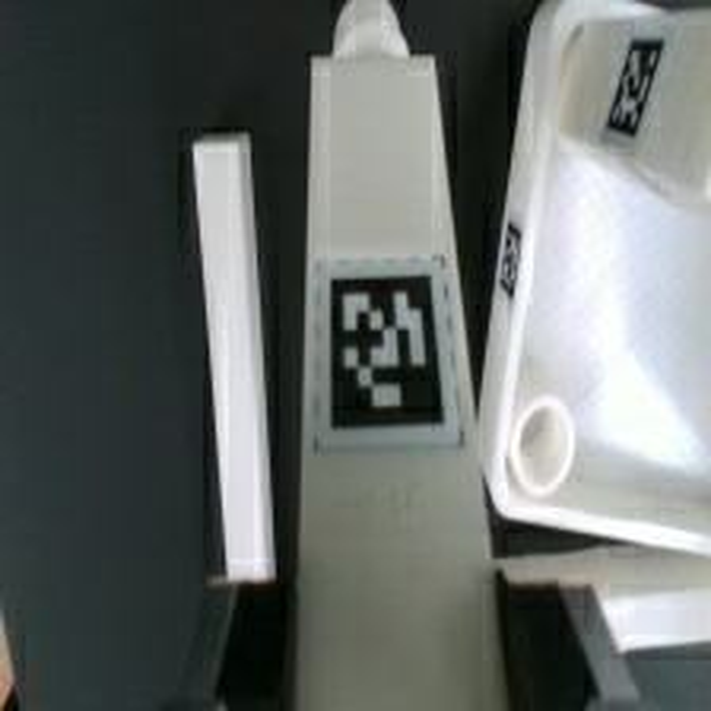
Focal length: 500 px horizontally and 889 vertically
Which of the spot at (547, 598) and the spot at (274, 480) is the camera farther from? Use a full sentence. Between the spot at (547, 598) and the spot at (274, 480), the greater distance from the camera belongs to the spot at (274, 480).
Which of the spot at (4, 128) and the spot at (163, 598) is the camera farther from? Use a full sentence. Between the spot at (4, 128) and the spot at (163, 598), the greater distance from the camera belongs to the spot at (163, 598).
please estimate depth for the spot at (65, 449)
No need to be exact. Use a full sentence. The distance from the camera to the spot at (65, 449) is 29 centimeters.
Judging from the image, how far is the spot at (557, 338) from the spot at (547, 598)? No need to be exact. Use a full sentence. Going straight from the spot at (557, 338) to the spot at (547, 598) covers 23 centimeters.
What's the distance to the spot at (652, 268) from the camera position? No need to be exact. Use a full sentence. The z-distance from the camera to the spot at (652, 268) is 28 centimeters.
Give me the range from the camera to the spot at (557, 338). No need to be exact. Use a full sentence. Judging by eye, the spot at (557, 338) is 28 centimeters from the camera.
